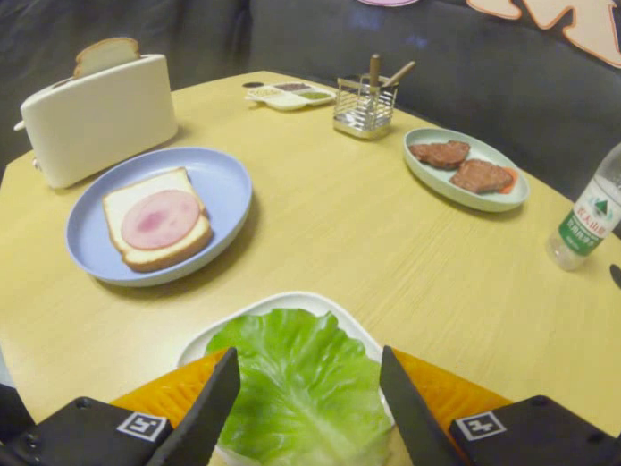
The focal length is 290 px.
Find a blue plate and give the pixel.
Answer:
(223, 177)

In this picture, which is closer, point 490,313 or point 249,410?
point 249,410

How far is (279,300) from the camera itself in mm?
232

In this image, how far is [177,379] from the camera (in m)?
0.103

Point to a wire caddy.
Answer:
(364, 107)

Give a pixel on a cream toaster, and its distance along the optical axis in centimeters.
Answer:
[98, 119], 28.0 centimeters

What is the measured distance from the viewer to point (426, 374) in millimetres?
107

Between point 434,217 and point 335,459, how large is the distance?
0.297 m

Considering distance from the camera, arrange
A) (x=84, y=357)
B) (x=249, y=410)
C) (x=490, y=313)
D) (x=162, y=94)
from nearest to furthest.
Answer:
(x=249, y=410)
(x=84, y=357)
(x=490, y=313)
(x=162, y=94)

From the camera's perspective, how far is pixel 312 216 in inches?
12.55

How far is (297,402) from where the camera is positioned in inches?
6.17

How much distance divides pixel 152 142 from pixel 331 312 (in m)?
0.371

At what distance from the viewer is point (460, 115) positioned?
0.562 meters

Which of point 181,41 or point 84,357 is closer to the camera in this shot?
point 84,357

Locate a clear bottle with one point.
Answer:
[601, 199]

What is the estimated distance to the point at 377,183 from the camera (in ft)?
1.201

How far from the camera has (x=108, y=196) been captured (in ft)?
0.901

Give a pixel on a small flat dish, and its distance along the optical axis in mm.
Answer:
[288, 95], 548 mm

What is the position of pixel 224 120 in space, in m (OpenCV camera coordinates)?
(-0.157, -0.235, 0.482)

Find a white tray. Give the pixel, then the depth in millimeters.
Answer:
(286, 304), 232 millimeters

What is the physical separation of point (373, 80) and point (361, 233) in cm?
24.6

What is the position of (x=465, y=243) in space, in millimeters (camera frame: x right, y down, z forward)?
(172, 13, 296)

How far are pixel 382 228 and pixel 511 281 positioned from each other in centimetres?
16.1
